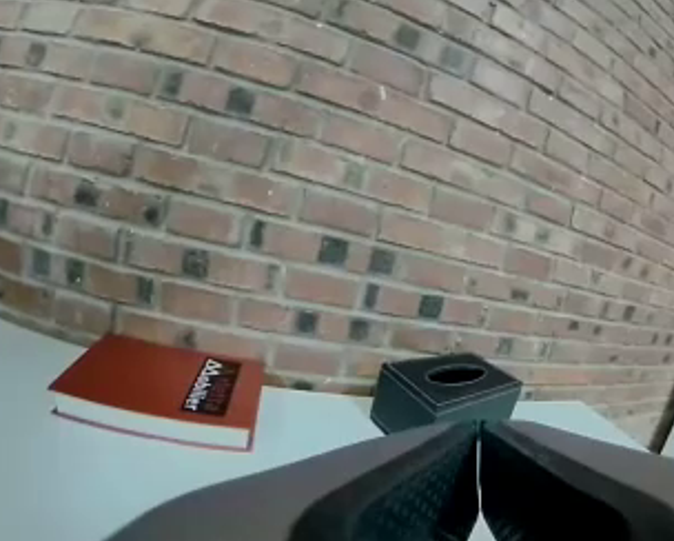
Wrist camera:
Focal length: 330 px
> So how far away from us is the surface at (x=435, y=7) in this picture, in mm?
430 mm.
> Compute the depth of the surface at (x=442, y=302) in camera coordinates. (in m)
0.542 m.
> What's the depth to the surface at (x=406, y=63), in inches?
17.8 in.
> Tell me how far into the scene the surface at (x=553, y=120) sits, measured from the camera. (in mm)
479 mm.
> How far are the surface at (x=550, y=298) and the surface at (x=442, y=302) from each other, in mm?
237 mm.
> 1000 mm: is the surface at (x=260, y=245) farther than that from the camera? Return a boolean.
False
